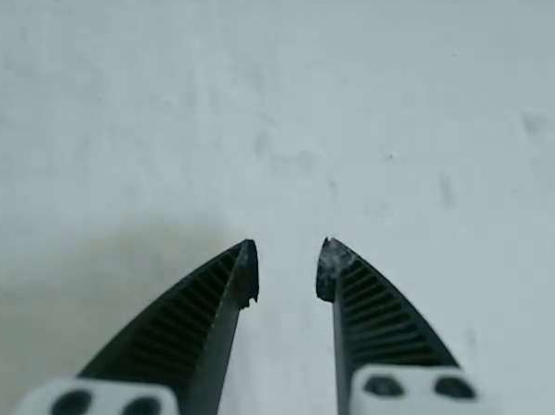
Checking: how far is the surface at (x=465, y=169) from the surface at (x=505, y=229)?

0.040 meters.

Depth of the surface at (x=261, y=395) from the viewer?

0.163 meters.

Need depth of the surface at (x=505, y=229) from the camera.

0.221 meters.

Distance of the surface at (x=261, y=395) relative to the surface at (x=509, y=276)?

0.143 meters.

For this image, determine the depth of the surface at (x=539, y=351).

0.209 meters.

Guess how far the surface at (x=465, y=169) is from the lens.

0.218 meters.

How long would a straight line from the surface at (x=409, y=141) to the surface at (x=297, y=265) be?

0.090 meters.

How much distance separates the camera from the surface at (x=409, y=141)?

0.211 meters.

